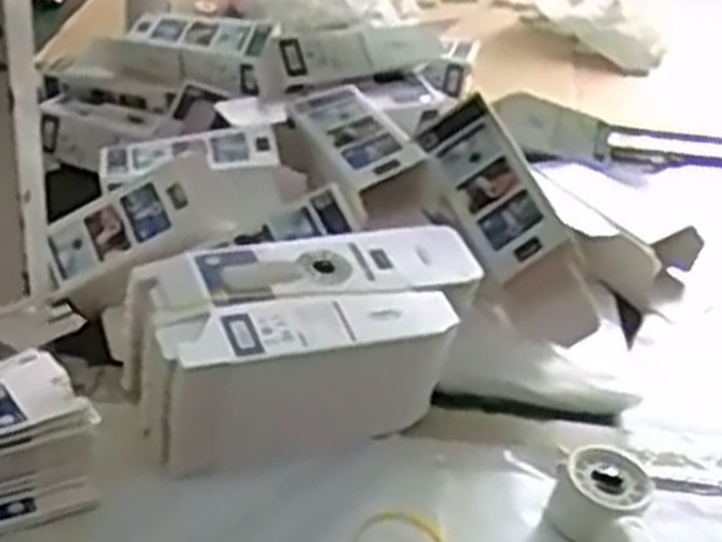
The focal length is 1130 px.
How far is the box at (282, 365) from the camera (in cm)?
64.8
